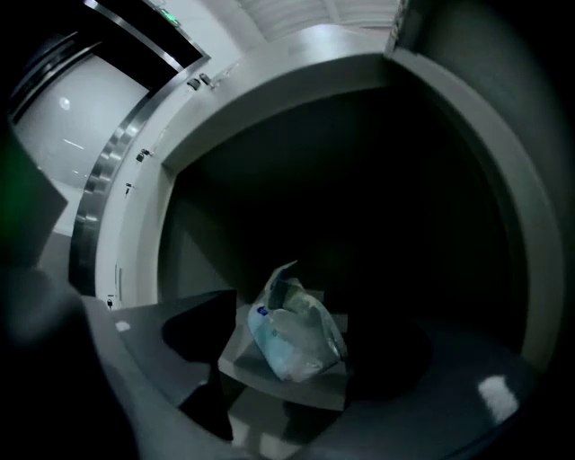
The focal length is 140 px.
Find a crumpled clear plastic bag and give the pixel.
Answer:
[292, 332]

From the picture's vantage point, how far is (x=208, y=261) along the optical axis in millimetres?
190

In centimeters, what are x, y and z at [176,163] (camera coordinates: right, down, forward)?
(-12.9, -7.4, 12.1)

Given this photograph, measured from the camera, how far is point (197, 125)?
3.60 inches

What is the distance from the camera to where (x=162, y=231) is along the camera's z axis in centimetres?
12.3

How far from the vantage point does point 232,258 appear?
239 mm

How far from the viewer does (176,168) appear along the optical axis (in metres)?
0.13

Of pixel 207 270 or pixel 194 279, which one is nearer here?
pixel 194 279

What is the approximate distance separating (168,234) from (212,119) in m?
0.14

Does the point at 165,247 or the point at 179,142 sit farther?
the point at 165,247

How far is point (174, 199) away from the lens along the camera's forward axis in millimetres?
143

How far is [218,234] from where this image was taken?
212 mm

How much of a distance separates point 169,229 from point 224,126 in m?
0.13

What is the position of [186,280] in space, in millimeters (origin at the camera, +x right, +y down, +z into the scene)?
(-136, 70, 149)

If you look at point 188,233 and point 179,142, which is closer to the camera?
point 179,142

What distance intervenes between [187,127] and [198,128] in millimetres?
23

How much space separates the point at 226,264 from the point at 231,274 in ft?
0.07

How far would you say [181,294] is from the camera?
141 millimetres
